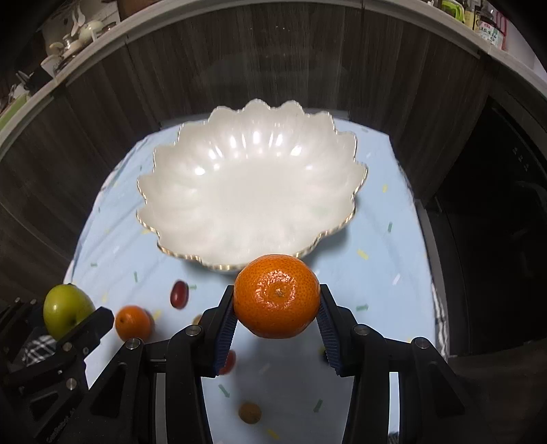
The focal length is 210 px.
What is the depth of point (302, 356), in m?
0.18
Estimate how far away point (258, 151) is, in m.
0.32
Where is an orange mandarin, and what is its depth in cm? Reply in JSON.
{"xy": [277, 296], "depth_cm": 9.2}
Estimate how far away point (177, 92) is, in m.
0.45
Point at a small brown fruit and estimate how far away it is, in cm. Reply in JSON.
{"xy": [249, 413], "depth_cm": 14.4}
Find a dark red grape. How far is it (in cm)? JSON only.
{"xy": [179, 293], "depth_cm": 21.3}
